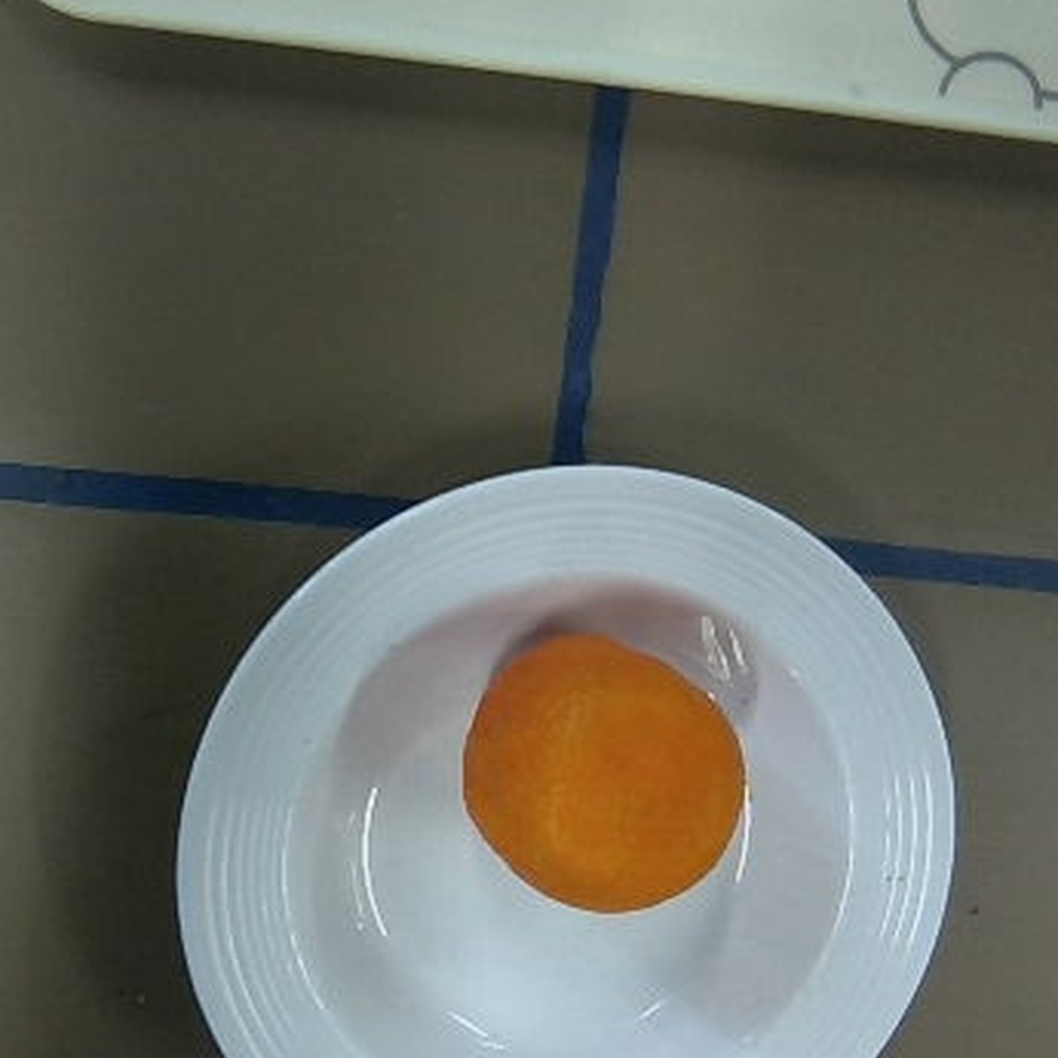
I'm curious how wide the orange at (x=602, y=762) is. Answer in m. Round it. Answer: Looks like 0.07 meters.
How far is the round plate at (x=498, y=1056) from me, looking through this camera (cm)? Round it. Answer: 42 centimeters from the camera.
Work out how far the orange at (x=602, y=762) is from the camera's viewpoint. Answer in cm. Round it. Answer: Looks like 35 centimeters.
